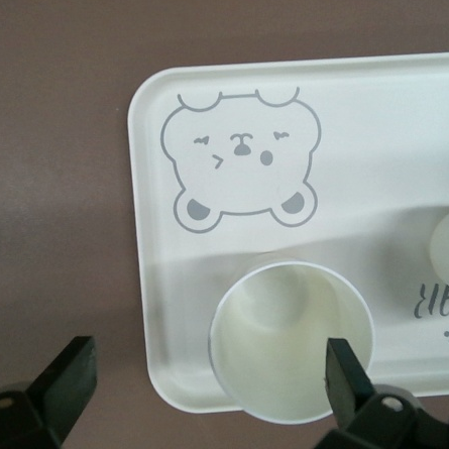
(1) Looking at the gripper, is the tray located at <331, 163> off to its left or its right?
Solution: right
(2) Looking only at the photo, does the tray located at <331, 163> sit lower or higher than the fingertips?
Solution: higher
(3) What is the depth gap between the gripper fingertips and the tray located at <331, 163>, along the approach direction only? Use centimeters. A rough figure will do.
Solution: 10 centimeters
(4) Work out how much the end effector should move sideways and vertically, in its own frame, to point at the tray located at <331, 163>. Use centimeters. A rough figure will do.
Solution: right 7 centimeters / up 8 centimeters
